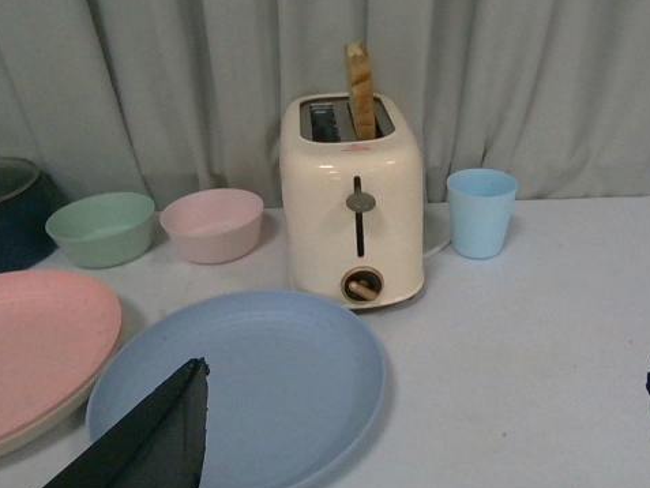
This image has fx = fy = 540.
Please tell me the depth of the point at (523, 258) as seen from the camera.
A) 93.6 centimetres
B) 60.1 centimetres
C) 38.6 centimetres
D) 145.9 centimetres
Answer: B
Can you tell if the point at (564, 303) is more than 28 centimetres away from the camera?
A) No
B) Yes
Answer: B
Please give distance of the point at (564, 303) from the point at (176, 364).
A) 68.6 centimetres
B) 37.6 centimetres
Answer: B
Tell me the distance from the camera to the point at (33, 97).
A) 64.5 centimetres
B) 45.3 centimetres
Answer: A
How far back from the lens is the point at (245, 87)?
A) 62.5 centimetres
B) 490.2 centimetres
C) 124.2 centimetres
D) 246.7 centimetres
Answer: A
